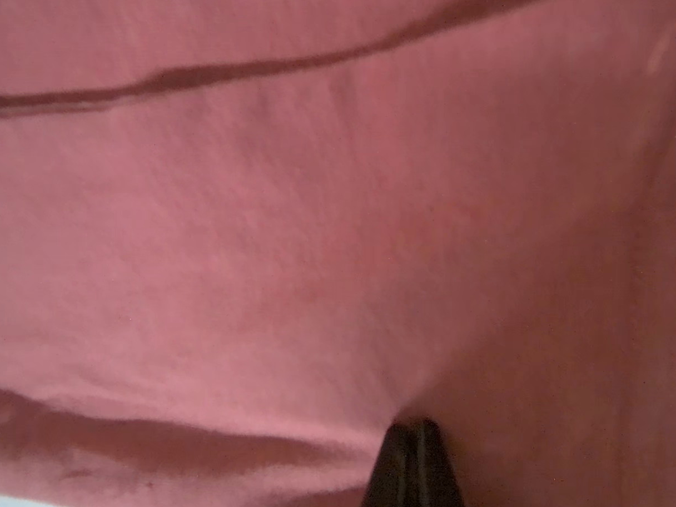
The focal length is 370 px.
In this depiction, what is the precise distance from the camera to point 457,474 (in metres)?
0.087

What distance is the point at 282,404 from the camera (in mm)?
102

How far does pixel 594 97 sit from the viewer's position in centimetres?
5.3

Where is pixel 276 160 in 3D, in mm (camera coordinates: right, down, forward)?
(-11, -17, 77)

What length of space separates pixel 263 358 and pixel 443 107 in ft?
0.228

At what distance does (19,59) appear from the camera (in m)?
0.088

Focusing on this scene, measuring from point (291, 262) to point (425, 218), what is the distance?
0.032 metres

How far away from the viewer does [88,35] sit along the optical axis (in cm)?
8.1

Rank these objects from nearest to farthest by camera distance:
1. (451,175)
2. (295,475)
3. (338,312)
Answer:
1. (451,175)
2. (338,312)
3. (295,475)

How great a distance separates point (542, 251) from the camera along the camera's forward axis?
6.6cm

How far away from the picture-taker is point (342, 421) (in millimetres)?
97

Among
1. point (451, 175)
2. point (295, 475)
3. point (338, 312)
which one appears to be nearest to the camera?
point (451, 175)

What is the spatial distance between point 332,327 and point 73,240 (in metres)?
0.065

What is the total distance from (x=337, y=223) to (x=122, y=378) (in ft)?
0.257

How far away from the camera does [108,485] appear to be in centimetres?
13.3

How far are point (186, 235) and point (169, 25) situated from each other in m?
0.040

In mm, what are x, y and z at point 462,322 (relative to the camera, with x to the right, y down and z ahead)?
(27, 14, 77)

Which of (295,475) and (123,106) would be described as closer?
(123,106)

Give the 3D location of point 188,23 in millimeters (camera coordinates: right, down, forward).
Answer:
(-27, -40, 73)

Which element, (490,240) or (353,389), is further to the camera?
(353,389)

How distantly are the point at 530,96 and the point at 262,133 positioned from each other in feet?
0.163

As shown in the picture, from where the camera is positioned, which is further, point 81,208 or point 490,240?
point 81,208

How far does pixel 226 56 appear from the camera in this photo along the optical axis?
2.86 inches
